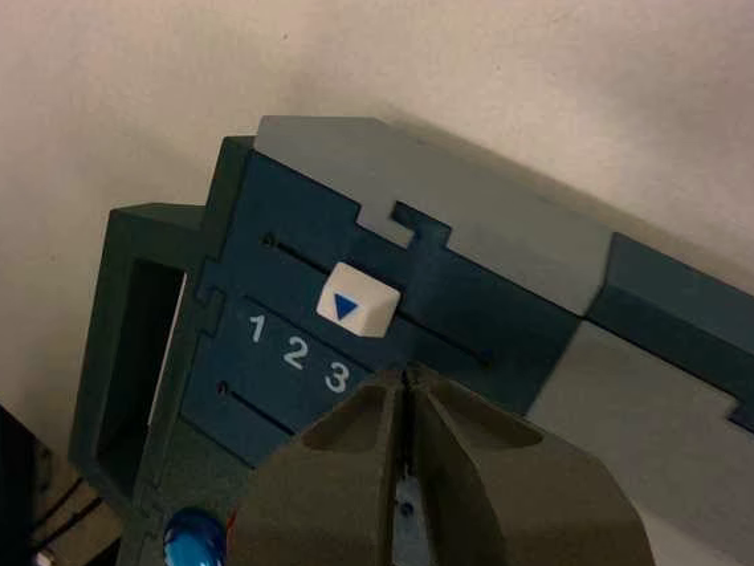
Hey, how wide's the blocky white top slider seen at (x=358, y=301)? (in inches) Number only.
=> 0.8
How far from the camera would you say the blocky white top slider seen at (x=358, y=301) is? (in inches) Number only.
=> 5.5
